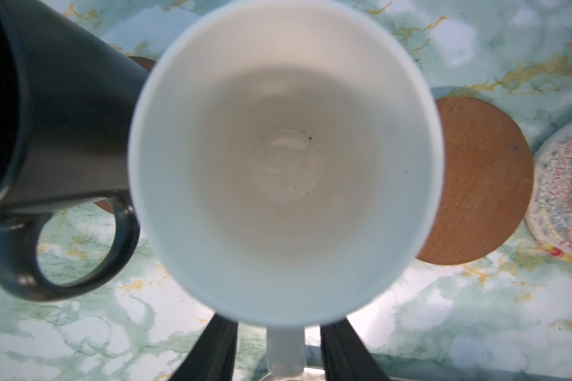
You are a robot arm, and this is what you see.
<question>So is the brown disc coaster at [489, 163] left of the fingers, or right of them?</question>
<answer>right</answer>
<question>If the hand keeps moving straight where it points, how far until the fingertips are level with the brown disc coaster at [489, 163] (mm)?</question>
<answer>75mm</answer>
